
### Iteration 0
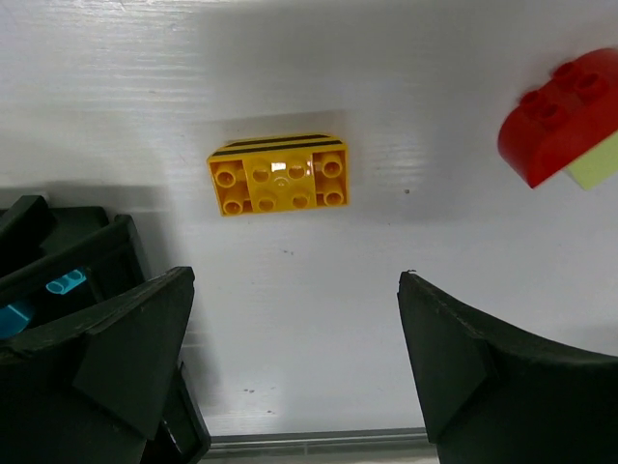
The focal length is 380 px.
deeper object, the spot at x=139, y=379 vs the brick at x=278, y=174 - the brick at x=278, y=174
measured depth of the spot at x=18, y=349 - 6.7 cm
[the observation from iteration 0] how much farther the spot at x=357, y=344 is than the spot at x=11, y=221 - 11.8 cm

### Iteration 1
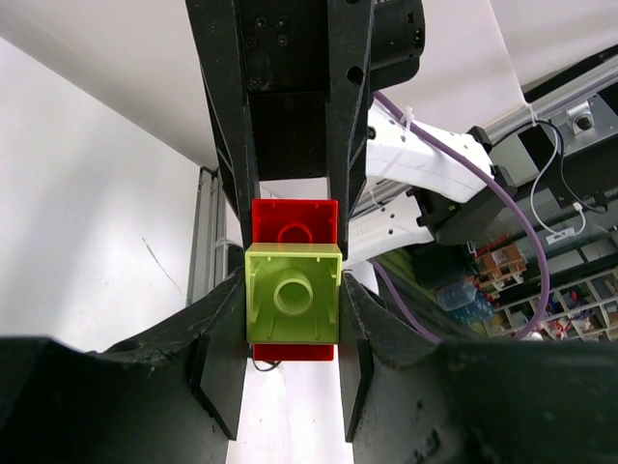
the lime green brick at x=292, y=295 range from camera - 13.1 cm
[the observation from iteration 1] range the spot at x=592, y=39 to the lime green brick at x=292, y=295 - 81.7 cm

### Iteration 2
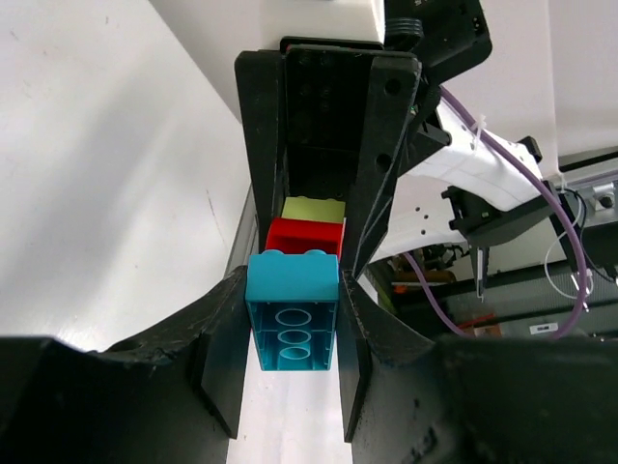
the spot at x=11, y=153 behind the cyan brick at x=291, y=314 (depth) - 21.3 cm
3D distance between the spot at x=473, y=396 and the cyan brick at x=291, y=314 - 10.8 cm
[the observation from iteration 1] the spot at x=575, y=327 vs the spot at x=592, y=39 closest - the spot at x=592, y=39
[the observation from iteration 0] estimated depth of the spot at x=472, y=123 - 18.2 cm
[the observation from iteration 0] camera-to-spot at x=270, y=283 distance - 24.5 cm
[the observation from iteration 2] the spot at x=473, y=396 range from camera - 3.4 cm
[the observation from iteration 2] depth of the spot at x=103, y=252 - 41.0 cm
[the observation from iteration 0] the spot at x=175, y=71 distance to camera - 16.3 cm
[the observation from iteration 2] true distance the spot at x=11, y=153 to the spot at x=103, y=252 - 12.5 cm
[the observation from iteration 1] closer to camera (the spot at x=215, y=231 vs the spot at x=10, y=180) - the spot at x=10, y=180
